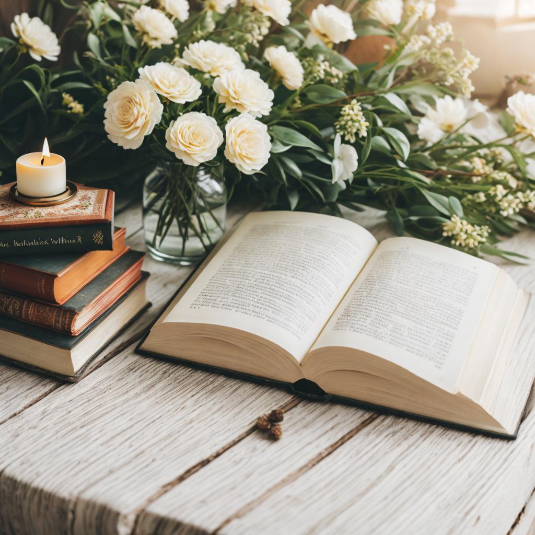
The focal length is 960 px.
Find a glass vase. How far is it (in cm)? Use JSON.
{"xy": [182, 213], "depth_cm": 96.3}
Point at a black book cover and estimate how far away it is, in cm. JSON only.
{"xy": [306, 385], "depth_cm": 83.0}
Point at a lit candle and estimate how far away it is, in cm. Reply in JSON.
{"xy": [41, 174], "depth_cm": 80.7}
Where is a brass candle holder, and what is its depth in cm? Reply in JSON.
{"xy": [45, 200], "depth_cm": 81.7}
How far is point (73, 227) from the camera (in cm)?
79.9
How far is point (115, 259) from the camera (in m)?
0.870
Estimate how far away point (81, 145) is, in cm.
102.6
